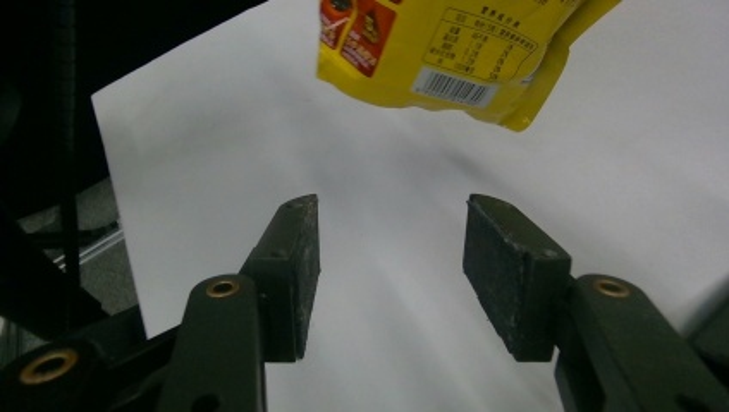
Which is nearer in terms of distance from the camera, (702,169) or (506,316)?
(506,316)

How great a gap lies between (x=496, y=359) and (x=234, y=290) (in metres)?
0.130

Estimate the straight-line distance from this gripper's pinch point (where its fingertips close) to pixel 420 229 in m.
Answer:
0.092

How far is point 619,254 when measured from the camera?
170 millimetres

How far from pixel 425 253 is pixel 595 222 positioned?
8.4cm

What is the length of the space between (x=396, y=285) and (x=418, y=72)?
3.99 inches

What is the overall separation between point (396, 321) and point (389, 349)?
0.013 m

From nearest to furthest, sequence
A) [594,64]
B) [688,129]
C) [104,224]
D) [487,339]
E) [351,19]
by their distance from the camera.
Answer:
1. [351,19]
2. [487,339]
3. [688,129]
4. [594,64]
5. [104,224]

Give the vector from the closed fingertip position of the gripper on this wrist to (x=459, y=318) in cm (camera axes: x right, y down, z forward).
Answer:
(3.5, 4.5, 5.9)

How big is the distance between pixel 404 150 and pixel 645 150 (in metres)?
0.130

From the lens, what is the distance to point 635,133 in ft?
0.672

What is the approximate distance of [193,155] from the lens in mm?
283

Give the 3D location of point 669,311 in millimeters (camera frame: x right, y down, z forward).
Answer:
(126, 44, 153)

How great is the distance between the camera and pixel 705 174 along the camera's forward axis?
182 mm

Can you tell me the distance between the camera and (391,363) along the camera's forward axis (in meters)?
0.168

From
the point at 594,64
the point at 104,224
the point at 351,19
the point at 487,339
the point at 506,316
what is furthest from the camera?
the point at 104,224

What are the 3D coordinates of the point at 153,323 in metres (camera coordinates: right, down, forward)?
(-0.118, 0.067, 0.209)

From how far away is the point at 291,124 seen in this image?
0.276 meters

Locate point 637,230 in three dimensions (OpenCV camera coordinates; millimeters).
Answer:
(128, 12, 174)

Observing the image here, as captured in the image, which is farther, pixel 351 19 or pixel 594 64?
pixel 594 64

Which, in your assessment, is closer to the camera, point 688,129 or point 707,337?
point 707,337

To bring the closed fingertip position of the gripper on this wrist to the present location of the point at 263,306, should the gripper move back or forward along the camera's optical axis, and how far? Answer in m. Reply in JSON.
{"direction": "back", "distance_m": 0.040}

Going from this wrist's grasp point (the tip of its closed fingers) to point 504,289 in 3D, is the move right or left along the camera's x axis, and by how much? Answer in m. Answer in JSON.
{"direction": "right", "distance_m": 0.020}

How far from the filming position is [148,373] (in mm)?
63

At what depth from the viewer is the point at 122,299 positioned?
0.998m

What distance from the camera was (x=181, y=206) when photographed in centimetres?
25.5

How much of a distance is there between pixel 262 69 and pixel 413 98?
0.710 ft
